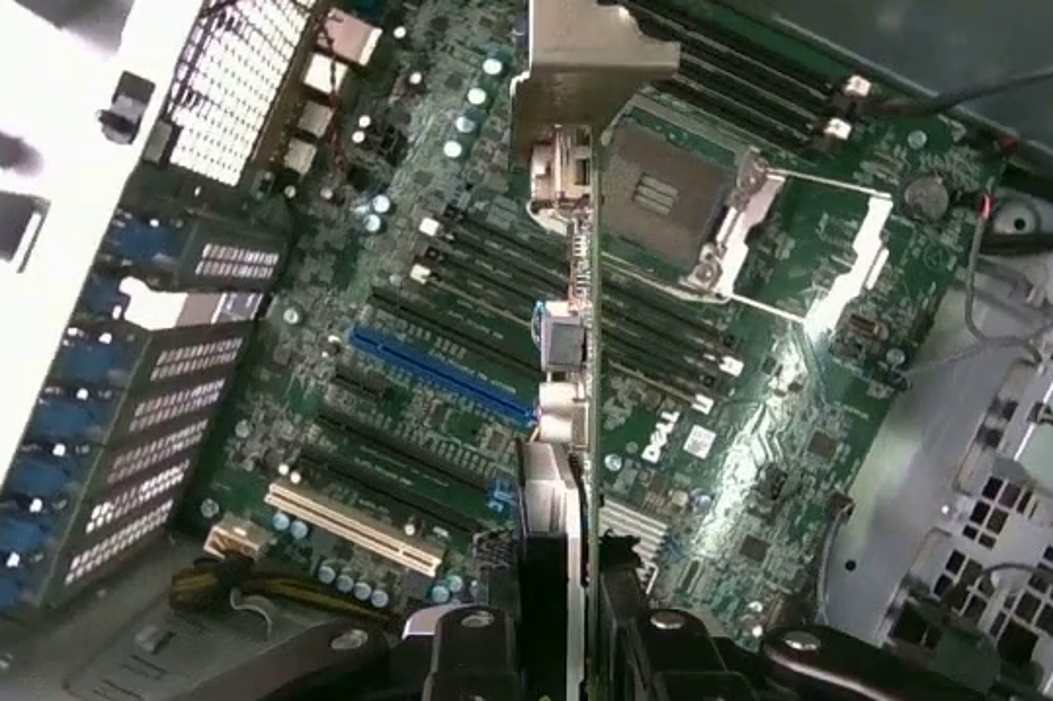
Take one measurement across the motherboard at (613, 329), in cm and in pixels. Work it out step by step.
True size ≈ 30.2 cm
Edges: (265, 188), (873, 435)
Size in pixels = √((873 - 265)² + (435 - 188)²) = 656 px
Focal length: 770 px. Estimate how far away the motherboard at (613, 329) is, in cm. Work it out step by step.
Distance from the camera = focal length × true size / size in pixels = 770 × 30.2 / 656 = 35.4 cm
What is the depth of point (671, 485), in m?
0.36
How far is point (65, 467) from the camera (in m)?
0.25
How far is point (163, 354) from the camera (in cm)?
26.9
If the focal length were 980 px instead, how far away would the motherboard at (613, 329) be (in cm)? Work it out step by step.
Distance from the camera = focal length × true size / size in pixels = 980 × 30.2 / 656 = 45.1 cm
